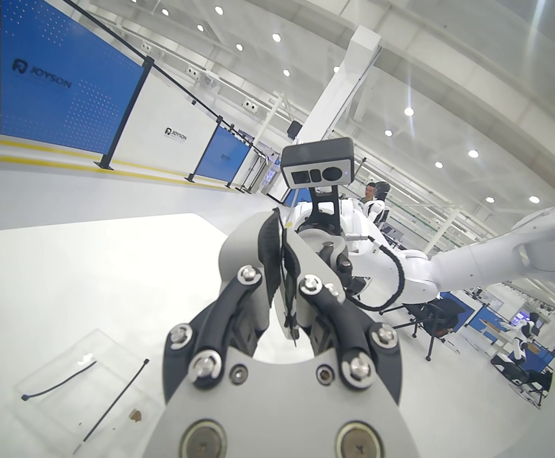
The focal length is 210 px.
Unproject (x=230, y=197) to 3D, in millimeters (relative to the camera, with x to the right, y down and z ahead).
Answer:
(-949, -568, 3768)

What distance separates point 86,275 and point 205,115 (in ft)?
10.035

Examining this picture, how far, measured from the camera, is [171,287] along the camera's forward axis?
0.401 m

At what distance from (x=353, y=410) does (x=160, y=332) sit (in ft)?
1.154

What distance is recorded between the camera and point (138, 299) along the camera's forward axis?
33.6 centimetres

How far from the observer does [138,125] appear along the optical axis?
2.080m

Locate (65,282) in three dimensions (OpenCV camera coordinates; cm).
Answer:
(-31.8, 7.8, 28.5)

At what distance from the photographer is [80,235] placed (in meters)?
0.373

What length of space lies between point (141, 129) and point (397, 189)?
5164 millimetres

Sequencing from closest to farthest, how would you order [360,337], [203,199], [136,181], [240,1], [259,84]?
[360,337], [136,181], [203,199], [240,1], [259,84]

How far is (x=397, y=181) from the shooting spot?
491.2 centimetres

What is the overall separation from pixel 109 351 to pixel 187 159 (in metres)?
3.172

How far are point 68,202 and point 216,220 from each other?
1362 millimetres

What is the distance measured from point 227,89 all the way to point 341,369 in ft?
19.564

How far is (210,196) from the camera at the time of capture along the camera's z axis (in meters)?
3.234

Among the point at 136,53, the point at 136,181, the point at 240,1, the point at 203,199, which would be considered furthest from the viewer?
the point at 240,1

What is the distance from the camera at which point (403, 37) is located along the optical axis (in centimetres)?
254.6

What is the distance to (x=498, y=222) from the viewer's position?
164.35 inches

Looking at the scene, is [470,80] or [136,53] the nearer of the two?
[136,53]

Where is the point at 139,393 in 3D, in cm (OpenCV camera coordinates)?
(-16.8, 19.3, 22.9)

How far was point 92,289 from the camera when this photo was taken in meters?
0.301

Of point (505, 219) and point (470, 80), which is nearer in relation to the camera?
point (470, 80)

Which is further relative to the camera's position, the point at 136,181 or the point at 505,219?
the point at 505,219
